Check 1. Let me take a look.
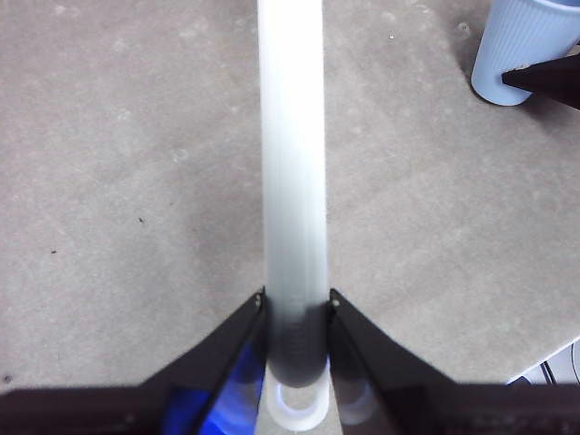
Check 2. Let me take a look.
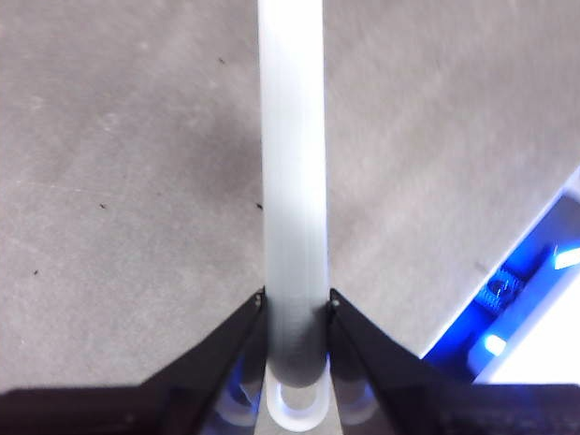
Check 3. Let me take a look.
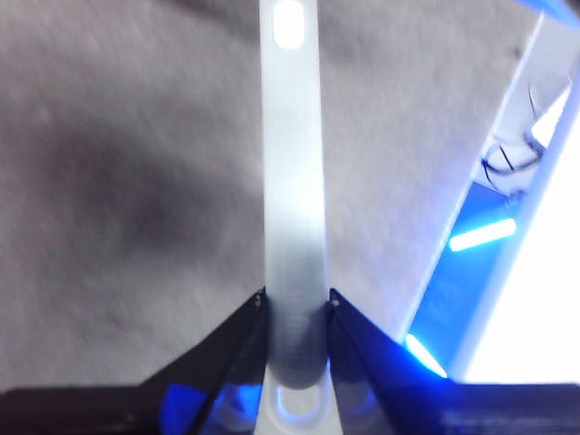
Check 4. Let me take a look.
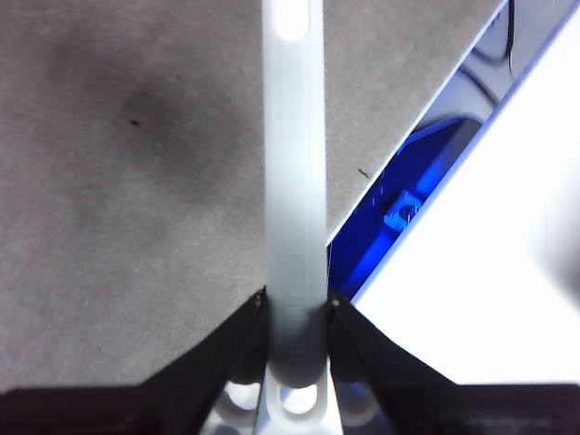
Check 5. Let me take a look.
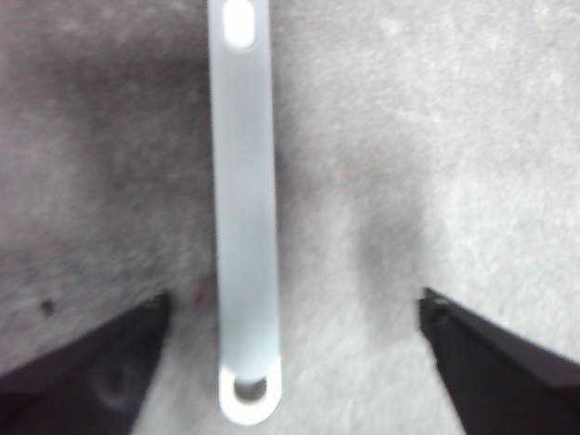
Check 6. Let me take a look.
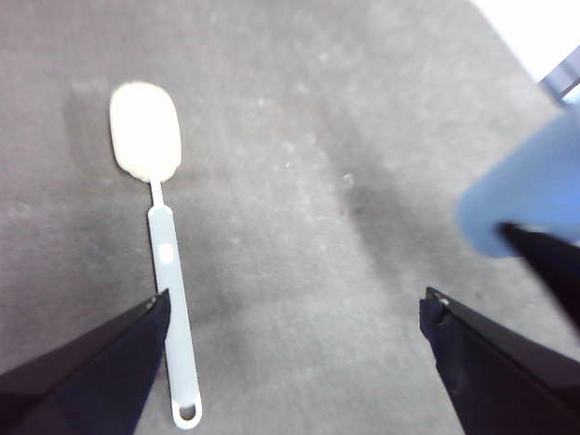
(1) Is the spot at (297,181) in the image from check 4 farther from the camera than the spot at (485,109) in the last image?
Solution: no
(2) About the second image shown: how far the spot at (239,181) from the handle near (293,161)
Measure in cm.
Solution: 20.8 centimeters
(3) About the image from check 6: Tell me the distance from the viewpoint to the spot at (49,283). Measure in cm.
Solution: 30.0 centimeters
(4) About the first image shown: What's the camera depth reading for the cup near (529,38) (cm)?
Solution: 31.5 centimeters
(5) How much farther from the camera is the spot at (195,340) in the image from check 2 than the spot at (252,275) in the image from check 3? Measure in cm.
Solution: 6.6 centimeters
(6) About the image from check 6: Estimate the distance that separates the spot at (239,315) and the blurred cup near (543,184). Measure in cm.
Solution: 23.3 centimeters
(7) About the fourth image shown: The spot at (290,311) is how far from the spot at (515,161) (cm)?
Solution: 23.8 centimeters
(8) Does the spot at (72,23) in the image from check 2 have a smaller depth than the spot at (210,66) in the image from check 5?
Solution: no
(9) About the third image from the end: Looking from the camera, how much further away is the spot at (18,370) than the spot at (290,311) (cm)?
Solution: 17.2 centimeters
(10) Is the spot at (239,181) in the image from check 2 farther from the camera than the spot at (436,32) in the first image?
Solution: no
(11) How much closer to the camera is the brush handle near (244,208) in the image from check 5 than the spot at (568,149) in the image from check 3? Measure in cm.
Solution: 11.0 centimeters
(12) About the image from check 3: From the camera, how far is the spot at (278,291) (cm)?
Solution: 11.6 centimeters
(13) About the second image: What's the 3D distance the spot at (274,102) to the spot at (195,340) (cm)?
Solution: 23.4 centimeters
